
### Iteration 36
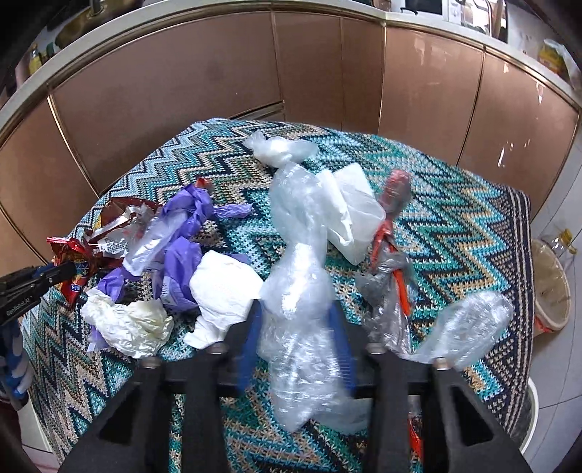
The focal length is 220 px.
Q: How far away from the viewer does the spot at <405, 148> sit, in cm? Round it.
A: 24cm
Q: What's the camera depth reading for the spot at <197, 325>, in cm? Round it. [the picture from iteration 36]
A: 13cm
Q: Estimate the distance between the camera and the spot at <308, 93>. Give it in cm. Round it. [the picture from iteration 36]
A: 61cm

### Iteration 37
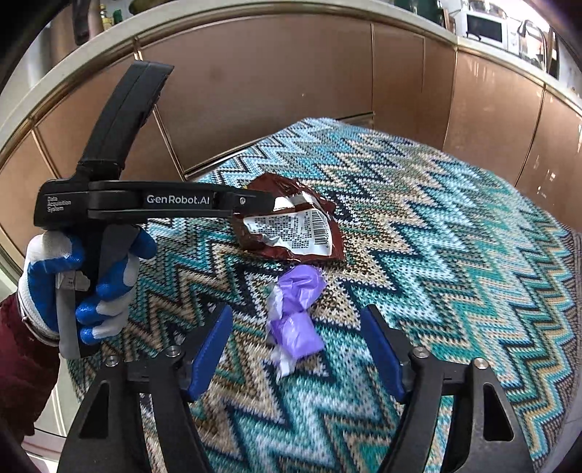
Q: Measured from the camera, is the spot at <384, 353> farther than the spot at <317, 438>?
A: no
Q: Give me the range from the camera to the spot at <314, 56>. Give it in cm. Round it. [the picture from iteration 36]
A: 52cm
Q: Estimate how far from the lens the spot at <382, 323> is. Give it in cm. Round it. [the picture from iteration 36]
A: 11cm
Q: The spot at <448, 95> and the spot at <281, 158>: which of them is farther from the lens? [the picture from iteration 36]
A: the spot at <448, 95>
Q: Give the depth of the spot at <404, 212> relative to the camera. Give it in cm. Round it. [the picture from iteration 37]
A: 22cm
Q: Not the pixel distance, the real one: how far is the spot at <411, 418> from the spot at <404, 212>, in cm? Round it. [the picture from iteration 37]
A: 21cm
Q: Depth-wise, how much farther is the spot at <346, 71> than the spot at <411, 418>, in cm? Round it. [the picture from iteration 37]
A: 39cm
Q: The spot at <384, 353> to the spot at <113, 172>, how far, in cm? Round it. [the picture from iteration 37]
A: 15cm
